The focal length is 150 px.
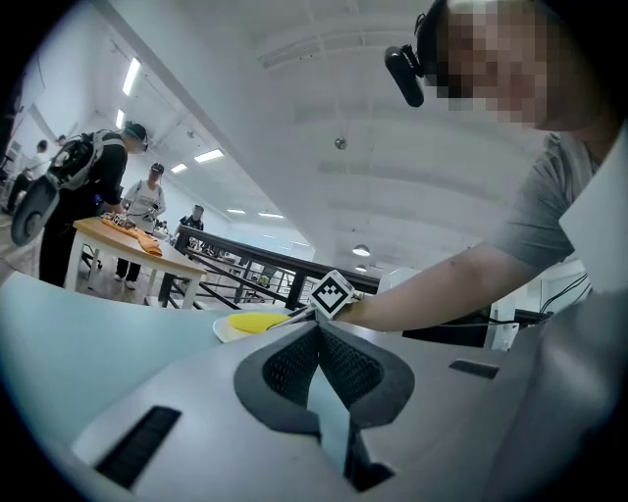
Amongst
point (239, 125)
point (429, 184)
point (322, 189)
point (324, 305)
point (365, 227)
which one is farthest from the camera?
point (365, 227)

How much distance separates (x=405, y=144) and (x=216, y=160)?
16.605 ft

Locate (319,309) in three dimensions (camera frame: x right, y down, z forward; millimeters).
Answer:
(7, 115, 273)

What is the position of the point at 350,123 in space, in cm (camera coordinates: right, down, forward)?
(60.8, -220.4, 207.6)

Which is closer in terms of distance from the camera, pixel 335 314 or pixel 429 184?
pixel 335 314

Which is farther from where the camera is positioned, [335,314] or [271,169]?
[271,169]

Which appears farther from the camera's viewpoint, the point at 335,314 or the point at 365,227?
the point at 365,227

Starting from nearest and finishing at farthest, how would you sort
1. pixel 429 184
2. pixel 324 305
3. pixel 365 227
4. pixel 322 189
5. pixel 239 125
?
pixel 324 305 < pixel 239 125 < pixel 429 184 < pixel 322 189 < pixel 365 227

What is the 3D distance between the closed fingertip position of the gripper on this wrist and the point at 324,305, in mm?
172

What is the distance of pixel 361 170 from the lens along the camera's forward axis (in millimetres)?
3017

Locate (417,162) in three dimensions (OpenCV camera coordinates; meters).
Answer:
(2.011, -1.734, 2.343)

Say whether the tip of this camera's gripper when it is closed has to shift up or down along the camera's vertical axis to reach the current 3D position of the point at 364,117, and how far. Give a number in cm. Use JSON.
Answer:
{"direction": "up", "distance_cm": 225.3}

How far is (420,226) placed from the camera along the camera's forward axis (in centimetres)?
400.2

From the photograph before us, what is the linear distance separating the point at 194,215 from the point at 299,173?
7.922ft

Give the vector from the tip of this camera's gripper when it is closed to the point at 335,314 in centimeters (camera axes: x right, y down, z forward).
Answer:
(3.2, 8.1, 18.2)

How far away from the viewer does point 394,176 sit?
288.2 cm

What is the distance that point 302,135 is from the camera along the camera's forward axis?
2542mm

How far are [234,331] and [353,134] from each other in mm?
3181

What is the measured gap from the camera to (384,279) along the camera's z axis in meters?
0.38

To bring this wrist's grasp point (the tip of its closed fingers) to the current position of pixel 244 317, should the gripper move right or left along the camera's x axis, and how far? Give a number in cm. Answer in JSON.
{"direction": "left", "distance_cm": 16.8}

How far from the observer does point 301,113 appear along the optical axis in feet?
6.83

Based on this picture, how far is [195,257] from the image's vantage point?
44.50 inches

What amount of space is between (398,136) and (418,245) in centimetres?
411.5

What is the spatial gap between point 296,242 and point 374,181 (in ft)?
11.67

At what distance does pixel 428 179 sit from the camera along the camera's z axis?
8.491ft

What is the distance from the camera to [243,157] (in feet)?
5.71

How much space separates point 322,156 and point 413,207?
8.828 feet
